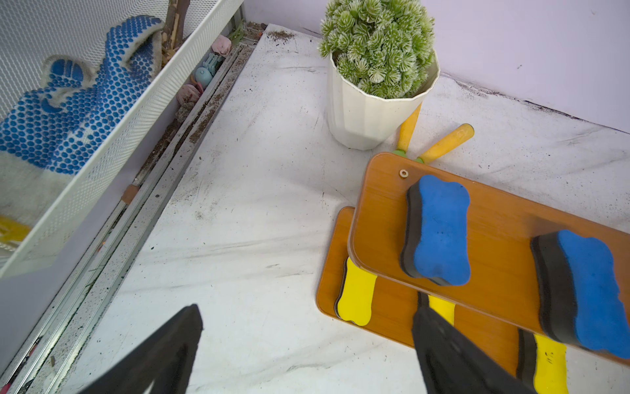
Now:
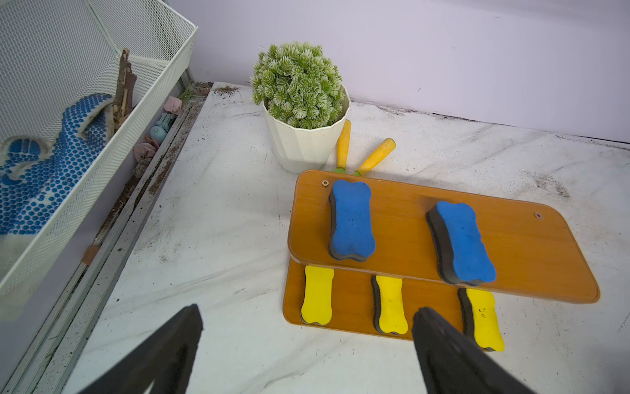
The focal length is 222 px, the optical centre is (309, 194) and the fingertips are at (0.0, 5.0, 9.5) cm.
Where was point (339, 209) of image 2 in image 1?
[426, 215]
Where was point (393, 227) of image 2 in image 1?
[486, 248]
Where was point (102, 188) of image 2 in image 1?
[144, 133]
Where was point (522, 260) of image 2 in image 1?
out of view
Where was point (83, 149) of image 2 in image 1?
[127, 82]
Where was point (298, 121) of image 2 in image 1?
[371, 85]
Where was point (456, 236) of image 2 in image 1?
[582, 284]
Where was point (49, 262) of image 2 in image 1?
[85, 210]
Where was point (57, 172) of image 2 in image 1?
[98, 107]
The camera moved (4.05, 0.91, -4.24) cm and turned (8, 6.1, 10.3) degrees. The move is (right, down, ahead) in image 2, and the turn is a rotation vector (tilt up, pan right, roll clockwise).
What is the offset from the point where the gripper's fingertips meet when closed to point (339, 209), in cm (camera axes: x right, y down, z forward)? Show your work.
Same point in image 1: (426, 215)
Lens distortion: small
With the camera's turn undone = (426, 215) rotated by (-8, -6.1, -10.3) degrees = (403, 226)
Shift in x = 403 - 339 = 64 px
Pixels from centre = 403 - 309 = 94 px
Depth = (focal length × move right - pixels from centre × move ahead) / shift = (222 × 4.05 - 94 × (-4.24)) / 64 = (899.1 - (-398.56)) / 64 = 1297.66 / 64 = 20.3 cm
Right of the camera = (x - centre x) × depth / focal length = (339 - 309) × 20.3 / 222 = 2.7 cm
Down from the camera = (y - centre y) × depth / focal length = (209 - 194) × 20.3 / 222 = 1.4 cm
Offset = (right, down, depth) - fingertips = (2.7, 1.4, 20.3) - (0.0, 5.0, 9.5) = (2.7, -3.6, 10.8) cm
Between the fingers? no
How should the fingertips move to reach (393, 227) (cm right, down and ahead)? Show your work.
Same point in image 1: (486, 248)
Lens distortion: small
With the camera's turn undone = (486, 248) rotated by (-8, -6.1, -10.3) degrees = (464, 247)
Shift in x = 464 - 393 = 71 px
Pixels from centre = 464 - 309 = 155 px
Depth = (focal length × move right - pixels from centre × move ahead) / shift = (222 × 4.05 - 155 × (-4.24)) / 71 = (899.1 - (-657.2)) / 71 = 1556.3 / 71 = 21.9 cm
Right of the camera ≈ 8.3 cm
Down from the camera ≈ 3.1 cm
Offset = (right, down, depth) - fingertips = (8.3, 3.1, 21.9) - (0.0, 5.0, 9.5) = (8.3, -1.9, 12.4) cm
Between the fingers? no
